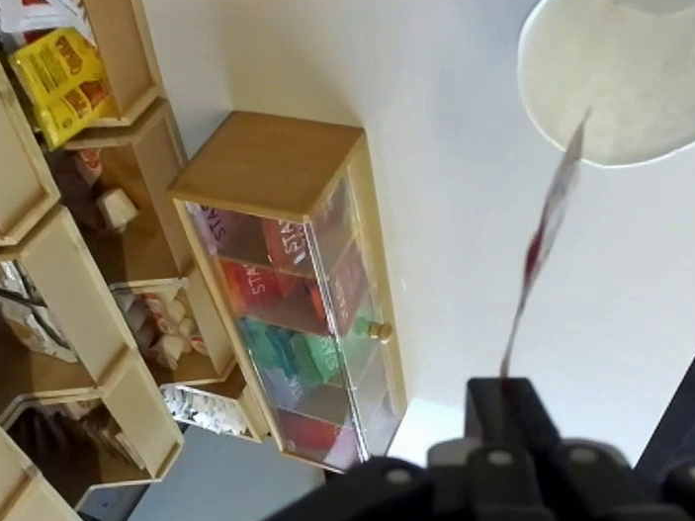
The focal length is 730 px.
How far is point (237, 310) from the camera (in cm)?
56.1
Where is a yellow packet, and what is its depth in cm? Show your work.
Position in the image: (58, 66)
Edge pixels: (43, 36), (85, 126)
Apparent span = √((85 − 43)² + (126 − 36)²) = 99 px
Physical span ≈ 6.2 cm
Distance from the camera = focal length × physical span / apparent span = 730 × 6.2 / 99 = 45.7 cm
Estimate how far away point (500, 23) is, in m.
0.41
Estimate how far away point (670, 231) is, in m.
0.47
